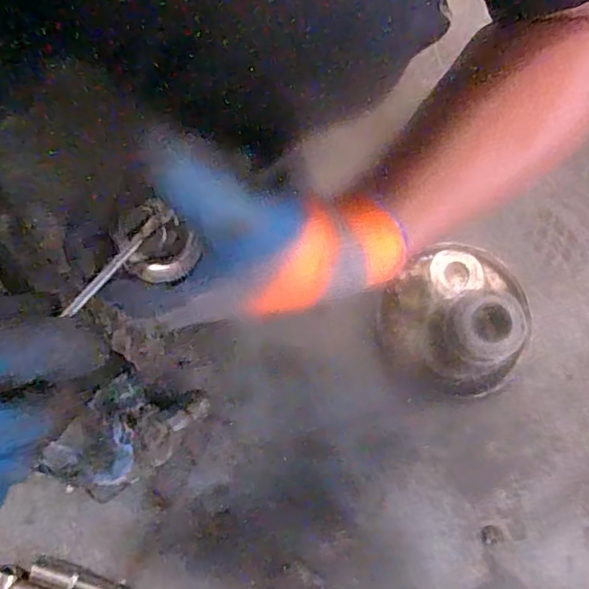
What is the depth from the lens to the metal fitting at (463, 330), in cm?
52.6
